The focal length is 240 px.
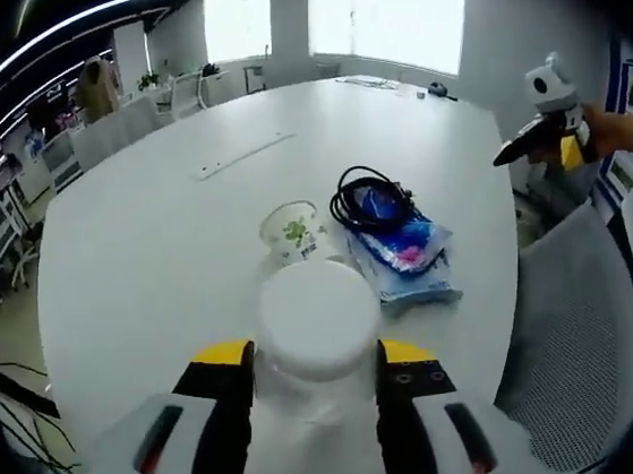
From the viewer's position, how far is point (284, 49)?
2.399 metres

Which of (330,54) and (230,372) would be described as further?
(330,54)

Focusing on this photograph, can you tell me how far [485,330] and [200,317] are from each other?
32.4 centimetres

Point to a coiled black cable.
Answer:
(370, 200)

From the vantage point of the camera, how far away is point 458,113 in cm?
96.2

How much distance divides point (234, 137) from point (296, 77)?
2.670m

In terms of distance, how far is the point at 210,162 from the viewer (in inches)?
19.08

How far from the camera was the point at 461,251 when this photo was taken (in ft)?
0.976

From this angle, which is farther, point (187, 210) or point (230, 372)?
point (187, 210)

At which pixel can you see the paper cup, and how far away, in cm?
[292, 230], 24.4 cm

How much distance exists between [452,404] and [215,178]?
1.584 feet

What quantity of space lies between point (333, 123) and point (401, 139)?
20.6 cm

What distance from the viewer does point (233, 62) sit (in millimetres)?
2920

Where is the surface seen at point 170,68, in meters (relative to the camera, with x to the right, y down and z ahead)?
(-3.479, -4.031, 3.807)

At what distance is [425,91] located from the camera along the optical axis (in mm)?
1407

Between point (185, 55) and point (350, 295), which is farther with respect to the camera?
point (185, 55)

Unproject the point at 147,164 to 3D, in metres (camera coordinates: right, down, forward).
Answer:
(-0.464, -0.200, 0.514)

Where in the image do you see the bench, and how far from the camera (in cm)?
(150,240), 31.1 cm

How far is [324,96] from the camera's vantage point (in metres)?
0.959

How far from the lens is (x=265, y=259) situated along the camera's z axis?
0.289 metres

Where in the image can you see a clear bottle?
(317, 328)

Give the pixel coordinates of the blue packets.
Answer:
(404, 251)
